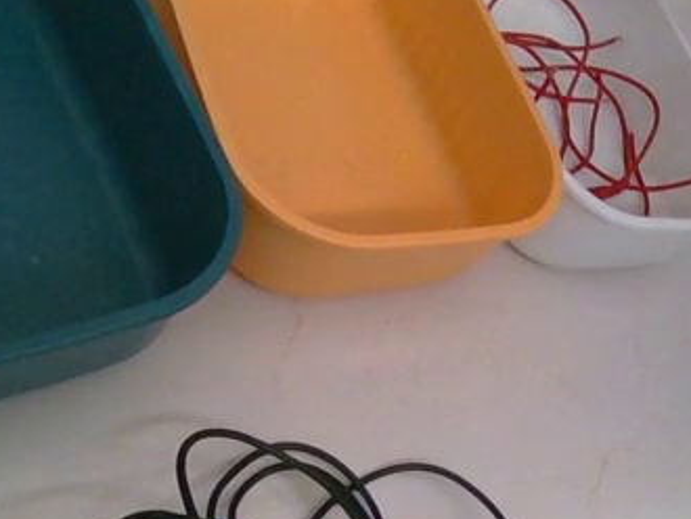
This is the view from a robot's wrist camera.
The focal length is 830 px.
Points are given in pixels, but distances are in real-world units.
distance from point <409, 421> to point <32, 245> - 0.168 metres
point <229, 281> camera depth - 0.352 metres
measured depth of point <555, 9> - 0.564 metres
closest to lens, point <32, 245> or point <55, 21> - Point <32, 245>
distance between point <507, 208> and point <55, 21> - 0.219 metres
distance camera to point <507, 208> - 0.393 metres
